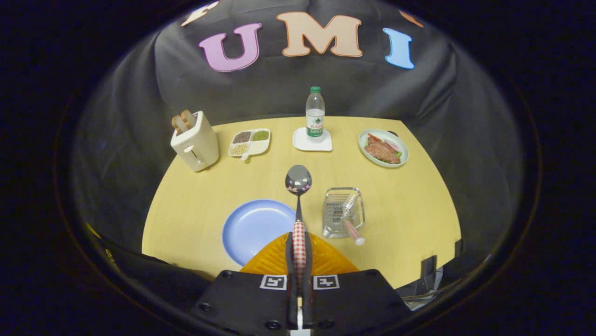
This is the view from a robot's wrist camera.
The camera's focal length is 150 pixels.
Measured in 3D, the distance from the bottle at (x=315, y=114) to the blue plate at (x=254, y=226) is 40.7 cm.
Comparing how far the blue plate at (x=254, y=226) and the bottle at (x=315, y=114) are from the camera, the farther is the bottle.
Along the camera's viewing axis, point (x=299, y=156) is 50.4 cm out.
